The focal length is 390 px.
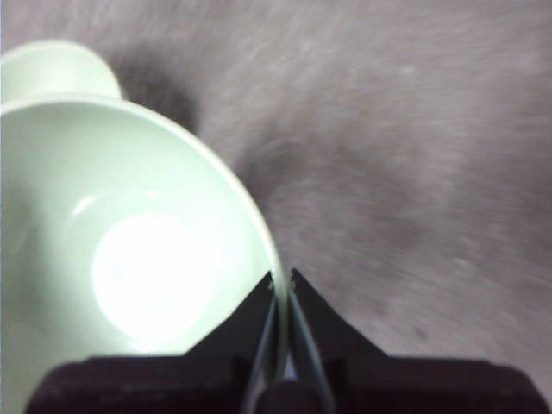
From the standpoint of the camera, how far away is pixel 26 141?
132 mm

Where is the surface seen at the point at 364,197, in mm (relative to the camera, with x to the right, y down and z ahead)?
(52, -6, 250)

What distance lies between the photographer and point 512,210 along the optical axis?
228 millimetres

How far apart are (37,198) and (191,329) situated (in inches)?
3.13

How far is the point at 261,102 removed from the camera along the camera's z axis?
0.926ft

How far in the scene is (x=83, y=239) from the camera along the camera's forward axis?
0.163 m

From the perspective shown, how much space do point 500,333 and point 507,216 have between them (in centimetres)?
6.6

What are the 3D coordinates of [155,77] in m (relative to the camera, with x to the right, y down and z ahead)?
(-0.100, -0.101, 0.308)

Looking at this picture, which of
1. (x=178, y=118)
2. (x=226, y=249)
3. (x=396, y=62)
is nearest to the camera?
(x=226, y=249)

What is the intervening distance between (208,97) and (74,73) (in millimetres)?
94

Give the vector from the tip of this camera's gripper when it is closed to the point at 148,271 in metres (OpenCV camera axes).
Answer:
(-0.057, 0.002, 0.032)

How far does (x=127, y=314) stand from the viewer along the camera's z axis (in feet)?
0.549

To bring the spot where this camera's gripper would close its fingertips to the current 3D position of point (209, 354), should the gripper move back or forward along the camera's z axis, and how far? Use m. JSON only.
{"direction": "back", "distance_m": 0.054}

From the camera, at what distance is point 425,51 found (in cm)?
26.5

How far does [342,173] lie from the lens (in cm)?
25.7

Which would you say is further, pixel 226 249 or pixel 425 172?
pixel 425 172

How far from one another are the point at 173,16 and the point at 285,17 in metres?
0.095

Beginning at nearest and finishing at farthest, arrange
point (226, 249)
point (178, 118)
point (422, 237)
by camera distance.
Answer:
point (226, 249), point (422, 237), point (178, 118)

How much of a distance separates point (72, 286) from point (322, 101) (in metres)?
0.191

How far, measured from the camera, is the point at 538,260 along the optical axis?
0.218 m

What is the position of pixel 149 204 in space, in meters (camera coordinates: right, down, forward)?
(-0.055, 0.000, 0.162)

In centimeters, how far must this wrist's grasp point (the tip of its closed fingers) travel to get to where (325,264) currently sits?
11.5

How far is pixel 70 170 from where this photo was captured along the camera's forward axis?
0.490 ft

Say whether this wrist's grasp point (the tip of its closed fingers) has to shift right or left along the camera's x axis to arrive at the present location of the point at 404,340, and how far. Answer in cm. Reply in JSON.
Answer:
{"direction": "right", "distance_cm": 7.0}

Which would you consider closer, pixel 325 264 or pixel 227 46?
pixel 325 264

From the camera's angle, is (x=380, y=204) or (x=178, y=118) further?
(x=178, y=118)

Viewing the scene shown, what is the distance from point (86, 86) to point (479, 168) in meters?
0.273
